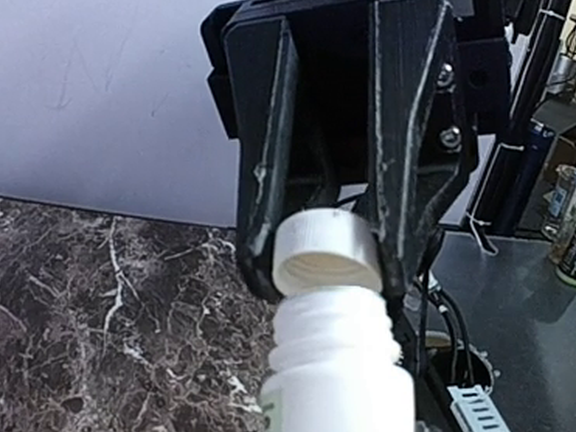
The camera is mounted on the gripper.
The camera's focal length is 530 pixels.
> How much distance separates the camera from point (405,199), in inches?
4.4
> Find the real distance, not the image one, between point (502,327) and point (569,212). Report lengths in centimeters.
35.0
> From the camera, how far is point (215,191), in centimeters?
69.9
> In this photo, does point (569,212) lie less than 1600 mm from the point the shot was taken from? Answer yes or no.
yes
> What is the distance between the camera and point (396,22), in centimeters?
13.2
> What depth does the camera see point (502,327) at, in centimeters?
58.5
